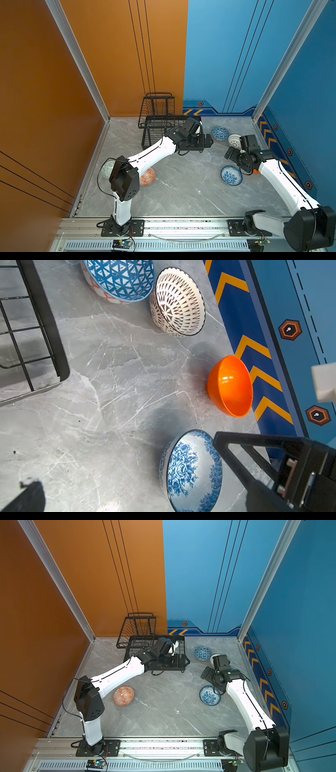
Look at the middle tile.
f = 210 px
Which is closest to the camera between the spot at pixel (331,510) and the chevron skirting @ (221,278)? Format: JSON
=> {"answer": "spot at pixel (331,510)"}
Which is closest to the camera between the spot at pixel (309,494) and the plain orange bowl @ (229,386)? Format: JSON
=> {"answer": "spot at pixel (309,494)"}
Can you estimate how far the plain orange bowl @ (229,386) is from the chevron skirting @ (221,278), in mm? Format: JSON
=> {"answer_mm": 288}
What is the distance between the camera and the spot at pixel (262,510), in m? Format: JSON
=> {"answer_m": 0.093}
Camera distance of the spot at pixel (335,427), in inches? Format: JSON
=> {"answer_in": 20.4}
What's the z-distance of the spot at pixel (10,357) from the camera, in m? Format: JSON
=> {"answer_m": 0.231}
